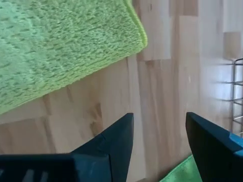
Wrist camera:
the towel at (47,50) horizontal side vs hand: Left.
remaining end effector advance to the towel at (47,50): 3.8 centimeters.
Own-frame vertical gripper shift toward the towel at (47,50): Up.
